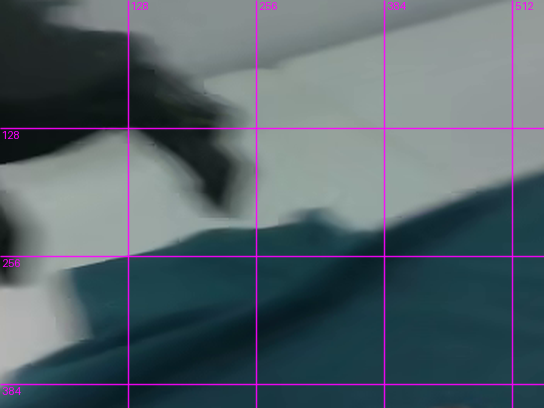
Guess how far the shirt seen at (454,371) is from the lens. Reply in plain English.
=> It's about 50.4 cm away.
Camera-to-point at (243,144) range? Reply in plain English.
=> Looks like 77.0 cm.
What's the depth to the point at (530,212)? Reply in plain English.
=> The point at (530,212) sits about 64.2 cm away.
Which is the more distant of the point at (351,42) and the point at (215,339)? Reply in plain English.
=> My answer is the point at (351,42).
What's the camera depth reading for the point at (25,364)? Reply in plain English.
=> Depth: 52.8 cm.
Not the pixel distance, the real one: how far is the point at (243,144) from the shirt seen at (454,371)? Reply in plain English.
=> approx 32.4 cm
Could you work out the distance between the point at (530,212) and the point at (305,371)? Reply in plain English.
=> 22.4 cm
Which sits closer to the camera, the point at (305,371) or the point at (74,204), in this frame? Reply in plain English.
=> That would be the point at (305,371).
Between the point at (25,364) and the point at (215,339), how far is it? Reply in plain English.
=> Estimated: 10.7 cm.
